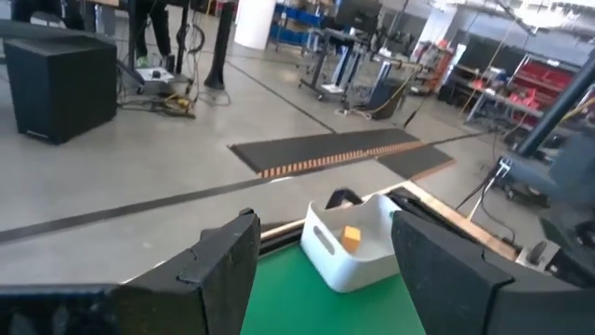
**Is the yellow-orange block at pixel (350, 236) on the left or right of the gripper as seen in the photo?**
Right

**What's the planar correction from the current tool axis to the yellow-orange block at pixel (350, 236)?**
Right by 7.9 cm; down by 23.9 cm

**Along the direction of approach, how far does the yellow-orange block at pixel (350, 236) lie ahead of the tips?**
Approximately 36.8 cm

